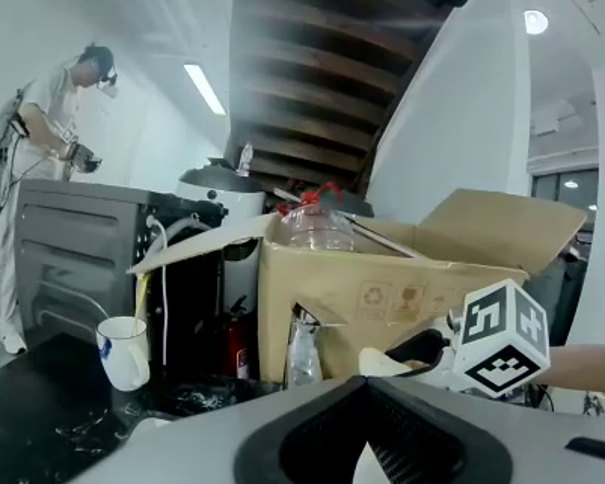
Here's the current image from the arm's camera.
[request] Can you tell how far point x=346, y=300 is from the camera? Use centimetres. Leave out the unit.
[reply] 35.0
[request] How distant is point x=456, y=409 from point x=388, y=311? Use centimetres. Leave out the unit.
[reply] 30.7
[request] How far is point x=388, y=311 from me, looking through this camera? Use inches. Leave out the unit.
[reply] 13.6
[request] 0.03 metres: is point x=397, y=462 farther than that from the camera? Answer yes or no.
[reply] yes
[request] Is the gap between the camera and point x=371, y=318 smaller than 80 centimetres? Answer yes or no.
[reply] yes
